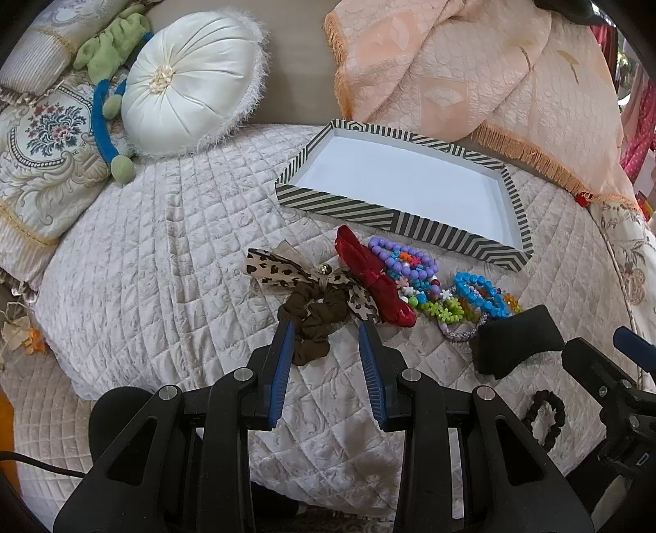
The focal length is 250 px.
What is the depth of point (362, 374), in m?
0.19
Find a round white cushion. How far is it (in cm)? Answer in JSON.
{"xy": [184, 82], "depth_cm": 33.9}
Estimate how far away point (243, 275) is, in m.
0.25
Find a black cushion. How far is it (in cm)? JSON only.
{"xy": [512, 340], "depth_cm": 16.5}
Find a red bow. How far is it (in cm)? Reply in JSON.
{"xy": [369, 270], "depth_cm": 20.1}
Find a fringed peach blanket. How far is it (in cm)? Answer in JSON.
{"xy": [471, 74], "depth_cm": 31.3}
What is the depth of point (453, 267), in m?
0.26
